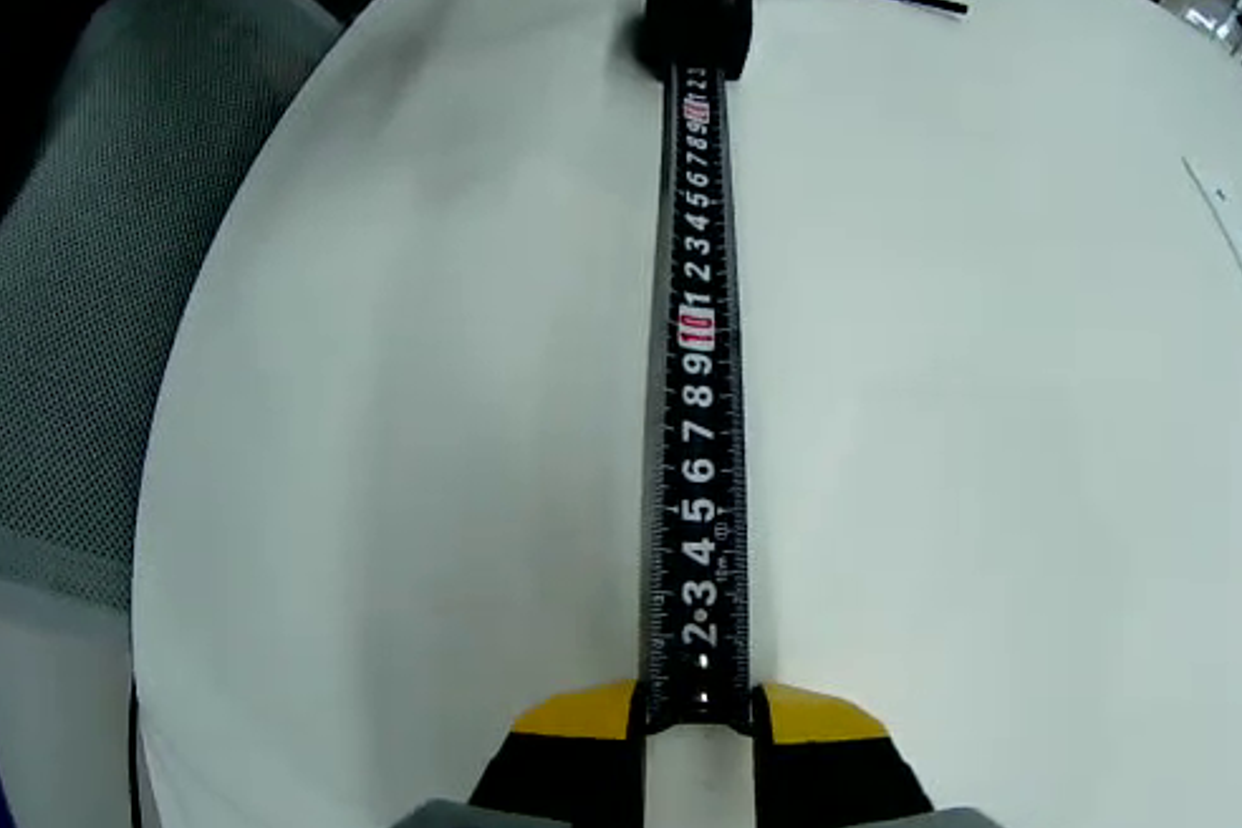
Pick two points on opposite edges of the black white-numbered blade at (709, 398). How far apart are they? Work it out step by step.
Real span ≈ 2.2 cm
Edges: (652, 398), (740, 398)
Apparent span = 740 − 652 = 88 px
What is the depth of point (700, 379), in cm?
13.4
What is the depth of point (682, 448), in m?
0.13
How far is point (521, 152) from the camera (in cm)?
18.2
